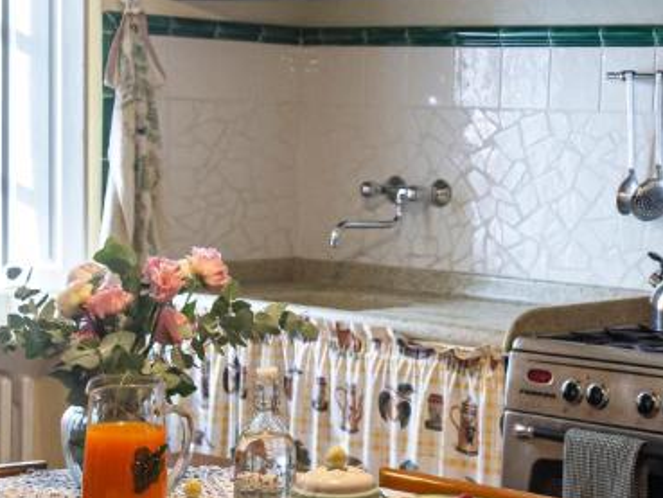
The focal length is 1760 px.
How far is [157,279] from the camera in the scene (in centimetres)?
272

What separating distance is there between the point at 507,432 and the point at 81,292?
1.55 m

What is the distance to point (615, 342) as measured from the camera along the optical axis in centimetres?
395

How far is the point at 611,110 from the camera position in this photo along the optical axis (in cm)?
460

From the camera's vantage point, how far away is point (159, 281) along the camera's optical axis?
107 inches

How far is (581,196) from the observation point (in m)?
4.69

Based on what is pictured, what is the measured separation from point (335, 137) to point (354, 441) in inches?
51.1

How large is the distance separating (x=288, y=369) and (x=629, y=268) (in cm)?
94

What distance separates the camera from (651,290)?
178 inches

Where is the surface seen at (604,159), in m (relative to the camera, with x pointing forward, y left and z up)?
(4.62, -0.72, 0.24)

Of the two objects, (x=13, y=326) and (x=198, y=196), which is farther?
(x=198, y=196)

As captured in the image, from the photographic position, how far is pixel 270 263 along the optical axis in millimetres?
5482

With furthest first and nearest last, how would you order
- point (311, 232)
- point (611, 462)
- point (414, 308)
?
point (311, 232), point (414, 308), point (611, 462)

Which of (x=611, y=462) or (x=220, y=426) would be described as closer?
(x=611, y=462)

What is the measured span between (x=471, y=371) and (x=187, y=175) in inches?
56.1

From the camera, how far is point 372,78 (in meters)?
5.32

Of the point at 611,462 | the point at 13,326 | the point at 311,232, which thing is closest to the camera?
the point at 13,326

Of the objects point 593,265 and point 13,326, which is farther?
point 593,265

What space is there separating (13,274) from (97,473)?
2.57 ft

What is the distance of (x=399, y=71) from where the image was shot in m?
5.22

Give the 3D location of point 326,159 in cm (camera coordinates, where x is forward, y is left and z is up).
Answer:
(547, 1, 28)

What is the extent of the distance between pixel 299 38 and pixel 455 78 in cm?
69

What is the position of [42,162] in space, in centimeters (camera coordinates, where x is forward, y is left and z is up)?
(520, 83, 25)
